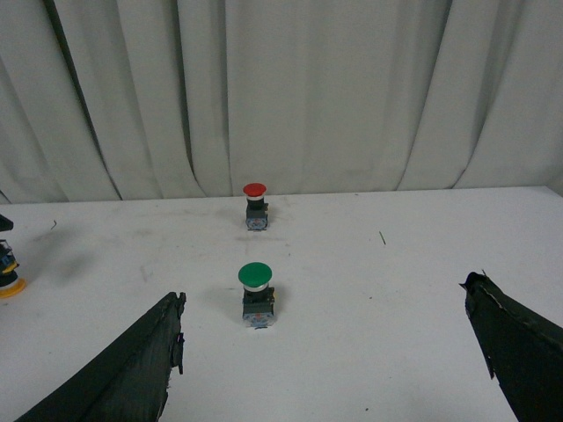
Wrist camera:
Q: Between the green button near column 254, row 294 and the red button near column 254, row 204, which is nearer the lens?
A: The nearer one is the green button.
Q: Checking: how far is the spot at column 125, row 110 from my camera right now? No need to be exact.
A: Roughly 59 cm.
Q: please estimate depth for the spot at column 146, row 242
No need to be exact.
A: Looks like 59 cm.
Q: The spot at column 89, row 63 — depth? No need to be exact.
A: Around 54 cm.
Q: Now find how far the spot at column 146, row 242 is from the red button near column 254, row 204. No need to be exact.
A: Roughly 19 cm in a straight line.
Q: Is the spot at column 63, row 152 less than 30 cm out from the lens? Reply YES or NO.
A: NO
